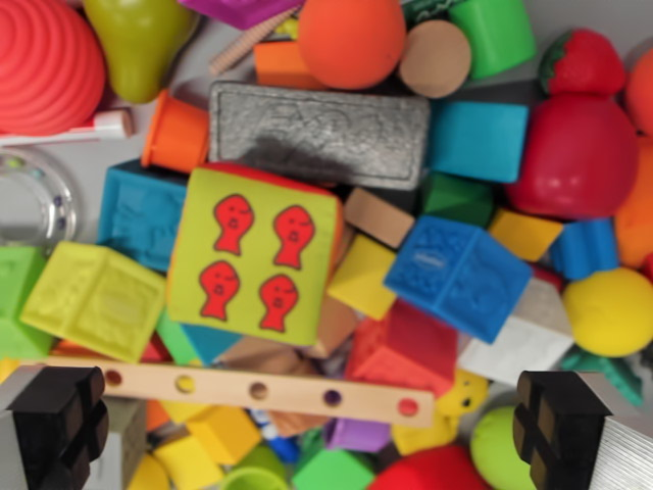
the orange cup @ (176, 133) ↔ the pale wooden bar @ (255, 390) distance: 17.8 centimeters
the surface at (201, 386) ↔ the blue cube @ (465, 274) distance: 19.2 centimeters
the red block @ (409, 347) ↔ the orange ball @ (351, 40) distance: 18.7 centimeters
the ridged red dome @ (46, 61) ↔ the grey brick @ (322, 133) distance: 15.1 centimeters
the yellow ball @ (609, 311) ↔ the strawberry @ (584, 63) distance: 15.6 centimeters
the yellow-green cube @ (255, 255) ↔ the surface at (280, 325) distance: 3.7 centimeters
